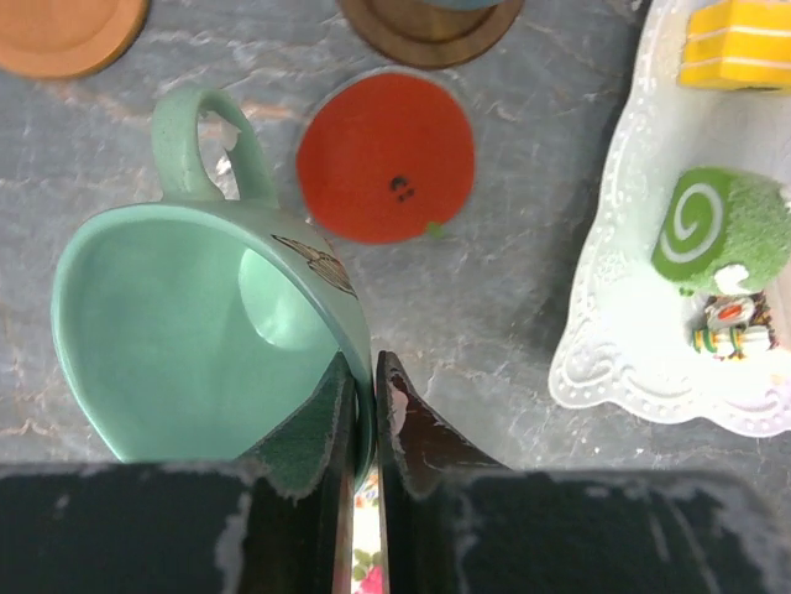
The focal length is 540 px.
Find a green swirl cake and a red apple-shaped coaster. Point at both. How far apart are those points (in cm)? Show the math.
Green swirl cake: pixel (726, 240), depth ≈ 22.9 cm
Red apple-shaped coaster: pixel (384, 160), depth ≈ 25.2 cm
Difference across the image ≈ 15.2 cm
Depth difference = 25.2 - 22.9 = 2.3 cm
Total distance = √(difference across the image² + depth difference²) = √(15.2² + 2.3²) = 15.4 cm
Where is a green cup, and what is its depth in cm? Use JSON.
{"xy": [205, 308], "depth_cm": 17.0}
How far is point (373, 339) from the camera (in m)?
0.272
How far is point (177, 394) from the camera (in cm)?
16.2
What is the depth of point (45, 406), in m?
0.263
